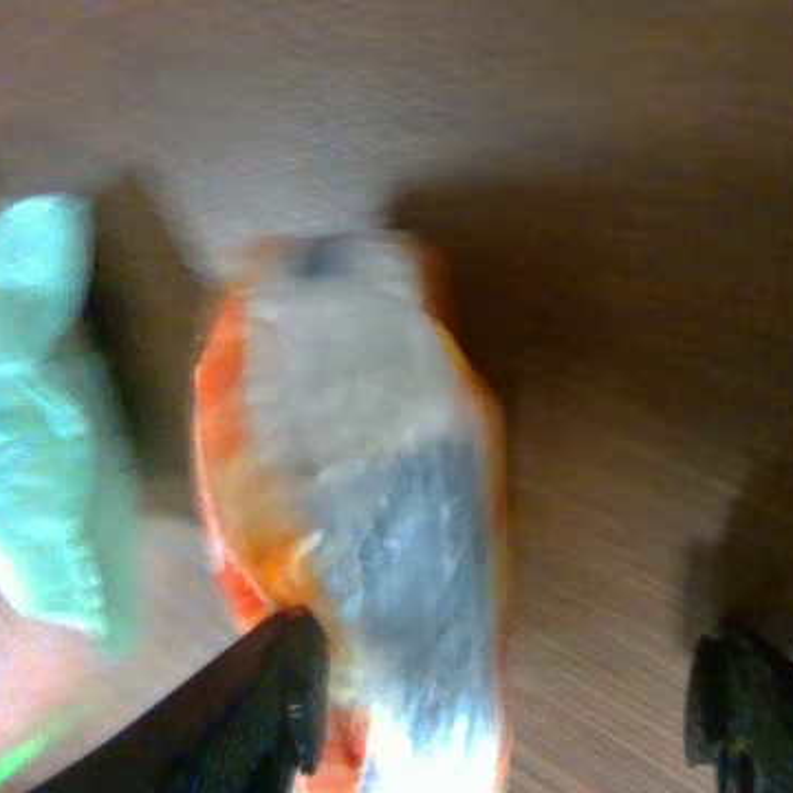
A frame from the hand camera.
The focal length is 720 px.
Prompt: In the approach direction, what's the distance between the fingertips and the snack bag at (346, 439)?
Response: 0.8 centimetres

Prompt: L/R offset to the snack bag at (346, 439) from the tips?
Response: left 1.9 centimetres

